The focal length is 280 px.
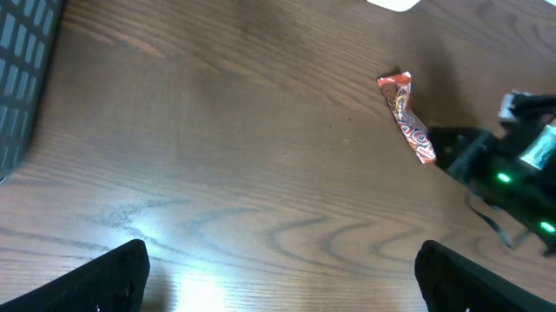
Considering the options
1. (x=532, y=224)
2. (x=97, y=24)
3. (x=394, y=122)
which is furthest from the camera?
(x=394, y=122)

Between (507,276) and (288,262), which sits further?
(507,276)

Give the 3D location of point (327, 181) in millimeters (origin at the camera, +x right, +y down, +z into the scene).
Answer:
(76, 40, 452)

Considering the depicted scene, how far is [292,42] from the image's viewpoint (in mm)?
430

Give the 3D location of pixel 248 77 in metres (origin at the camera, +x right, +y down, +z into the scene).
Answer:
(-0.046, -0.115, 0.410)

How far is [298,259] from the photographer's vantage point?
43.8 cm

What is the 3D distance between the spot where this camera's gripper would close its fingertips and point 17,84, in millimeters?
304

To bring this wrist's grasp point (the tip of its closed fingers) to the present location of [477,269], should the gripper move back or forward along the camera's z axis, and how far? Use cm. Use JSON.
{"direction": "back", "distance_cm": 2.4}

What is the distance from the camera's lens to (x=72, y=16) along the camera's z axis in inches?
13.42

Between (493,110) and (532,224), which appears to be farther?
(493,110)

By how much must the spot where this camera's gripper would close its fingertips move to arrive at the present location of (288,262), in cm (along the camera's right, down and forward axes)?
(1.4, 12.9, 33.8)

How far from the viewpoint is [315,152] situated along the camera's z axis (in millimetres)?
445

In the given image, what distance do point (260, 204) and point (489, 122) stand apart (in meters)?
0.497

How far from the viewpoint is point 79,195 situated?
1.134 feet

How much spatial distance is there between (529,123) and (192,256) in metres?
0.447

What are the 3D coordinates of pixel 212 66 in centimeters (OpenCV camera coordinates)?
(-9.5, -12.7, 39.4)

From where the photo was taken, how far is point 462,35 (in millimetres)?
540

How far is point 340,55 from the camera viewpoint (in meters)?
0.456

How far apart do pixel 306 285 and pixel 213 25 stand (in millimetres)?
413

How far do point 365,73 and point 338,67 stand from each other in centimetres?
5.1

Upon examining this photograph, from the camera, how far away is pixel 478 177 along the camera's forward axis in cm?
33.1

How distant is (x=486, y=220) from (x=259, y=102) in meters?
0.517

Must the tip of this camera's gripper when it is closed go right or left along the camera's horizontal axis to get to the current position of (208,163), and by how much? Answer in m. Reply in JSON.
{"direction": "left", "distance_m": 0.099}

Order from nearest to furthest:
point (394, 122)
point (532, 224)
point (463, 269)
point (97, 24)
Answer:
point (463, 269), point (532, 224), point (97, 24), point (394, 122)

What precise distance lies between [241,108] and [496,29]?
554 mm

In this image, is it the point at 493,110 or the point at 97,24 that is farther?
the point at 493,110

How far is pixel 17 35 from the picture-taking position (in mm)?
238
